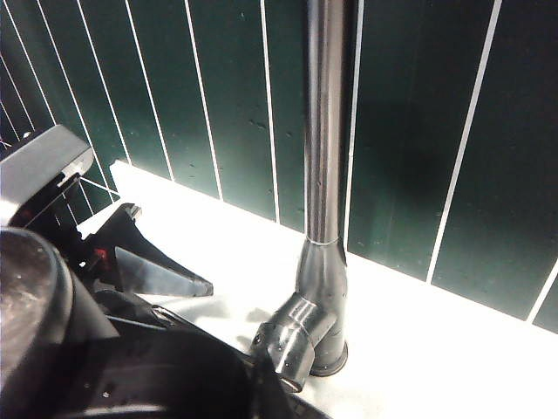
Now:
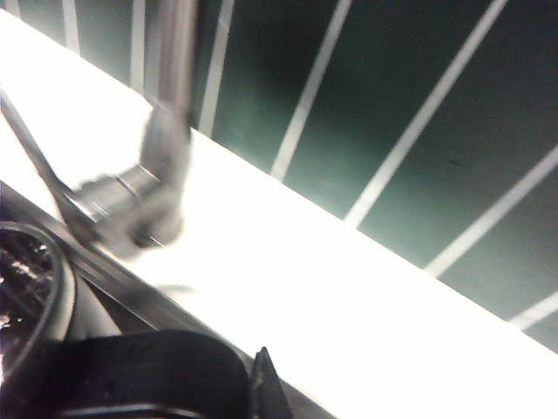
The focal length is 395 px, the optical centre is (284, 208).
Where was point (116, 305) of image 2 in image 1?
out of view
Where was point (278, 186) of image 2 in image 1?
[435, 290]
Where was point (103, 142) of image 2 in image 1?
[257, 272]
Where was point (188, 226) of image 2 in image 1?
[350, 344]
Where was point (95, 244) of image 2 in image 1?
hidden
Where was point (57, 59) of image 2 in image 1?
[214, 210]
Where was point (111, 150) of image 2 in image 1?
[265, 278]
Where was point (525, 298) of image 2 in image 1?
out of view
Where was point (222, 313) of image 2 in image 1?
out of view
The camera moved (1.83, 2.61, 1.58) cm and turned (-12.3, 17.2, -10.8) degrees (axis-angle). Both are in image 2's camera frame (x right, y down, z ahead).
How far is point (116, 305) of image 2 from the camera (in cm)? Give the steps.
Match in image 1: out of view, so can't triangulate
Depth by eye ≈ 29.8 cm
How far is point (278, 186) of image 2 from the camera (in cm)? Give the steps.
Match in image 1: (435, 290)
Lens distortion: small
Corrected for the turn = (435, 290) rotated by (12.3, -17.2, 10.8) degrees = (299, 215)
Shift in y = 215 − 186 = 29 px
Pixels from centre = 215 − 208 = 7 px
Depth = (focal length × move down − pixels from centre × move ahead) ÷ shift = (395 × 2.61 − 7 × 1.58) ÷ 29 = (1030.95 − 11.06) ÷ 29 = 1019.89 ÷ 29 = 35.2 cm
